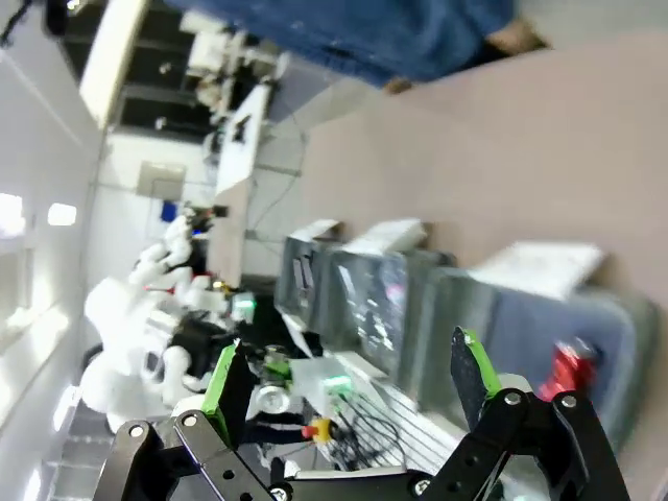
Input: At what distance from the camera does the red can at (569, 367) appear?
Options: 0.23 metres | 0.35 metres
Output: 0.35 metres
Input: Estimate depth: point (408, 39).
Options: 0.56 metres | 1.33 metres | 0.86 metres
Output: 0.56 metres
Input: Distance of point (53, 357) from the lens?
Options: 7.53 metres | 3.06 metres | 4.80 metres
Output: 3.06 metres
